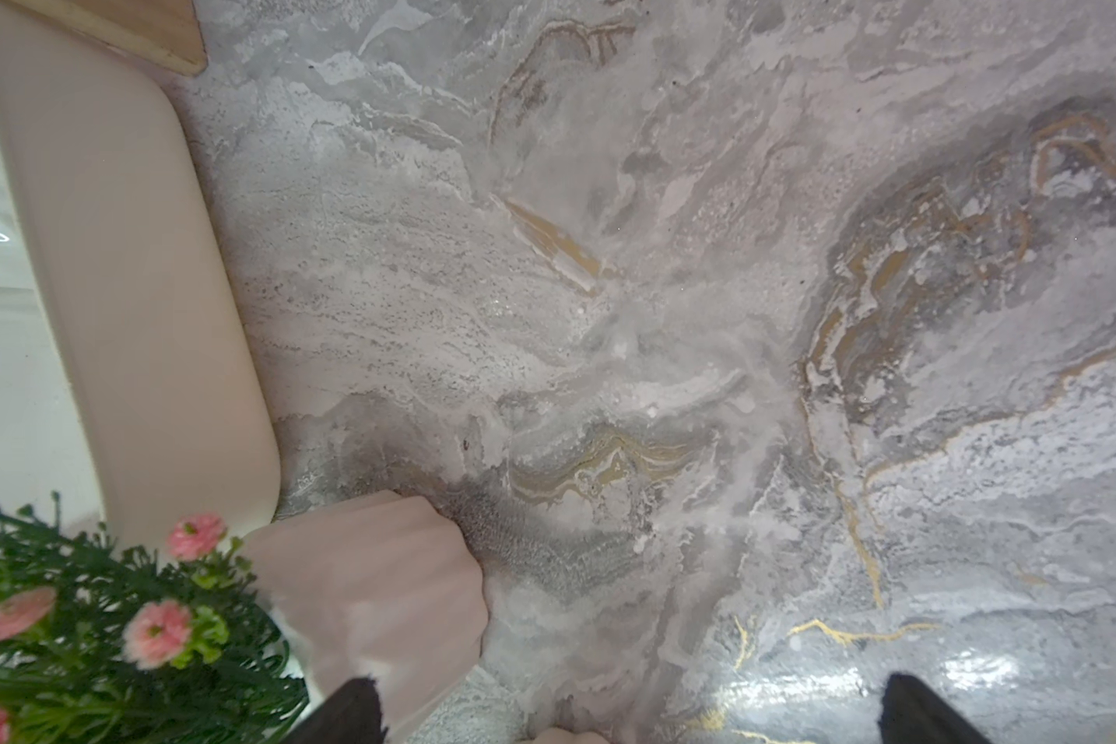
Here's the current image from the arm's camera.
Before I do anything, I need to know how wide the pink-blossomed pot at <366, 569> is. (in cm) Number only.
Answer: 7.5
